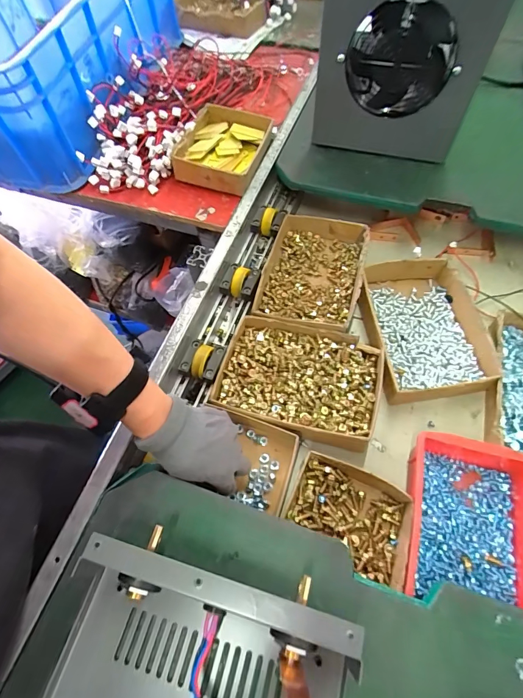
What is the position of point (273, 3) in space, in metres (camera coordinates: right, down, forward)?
(0.031, -0.864, 0.911)

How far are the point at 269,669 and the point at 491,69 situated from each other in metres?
1.180

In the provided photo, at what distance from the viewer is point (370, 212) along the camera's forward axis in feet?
2.213

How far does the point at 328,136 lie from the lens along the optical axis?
2.296 feet

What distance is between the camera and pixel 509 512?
43.2 cm

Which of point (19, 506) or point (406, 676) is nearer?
point (406, 676)

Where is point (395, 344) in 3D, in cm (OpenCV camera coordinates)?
(20.1, -0.7, 54.8)

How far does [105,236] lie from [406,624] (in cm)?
89.5

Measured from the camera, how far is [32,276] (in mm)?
284

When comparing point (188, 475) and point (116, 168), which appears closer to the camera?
point (188, 475)

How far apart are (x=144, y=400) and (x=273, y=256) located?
36.8cm

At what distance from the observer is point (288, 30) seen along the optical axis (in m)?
0.953

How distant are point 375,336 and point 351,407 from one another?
0.401ft

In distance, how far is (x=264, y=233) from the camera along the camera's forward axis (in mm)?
643

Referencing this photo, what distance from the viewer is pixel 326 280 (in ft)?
2.005

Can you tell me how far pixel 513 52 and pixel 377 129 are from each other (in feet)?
1.548

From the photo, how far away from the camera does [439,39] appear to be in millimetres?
507

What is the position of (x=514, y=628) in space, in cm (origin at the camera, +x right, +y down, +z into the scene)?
(22.2, 24.5, 32.0)

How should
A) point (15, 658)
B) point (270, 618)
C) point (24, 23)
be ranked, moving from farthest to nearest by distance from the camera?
point (24, 23)
point (15, 658)
point (270, 618)

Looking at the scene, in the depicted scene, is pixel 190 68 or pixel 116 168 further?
pixel 190 68

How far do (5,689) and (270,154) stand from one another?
801mm

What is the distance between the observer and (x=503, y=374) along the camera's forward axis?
0.477m

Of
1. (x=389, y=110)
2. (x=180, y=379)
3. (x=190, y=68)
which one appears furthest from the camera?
(x=190, y=68)
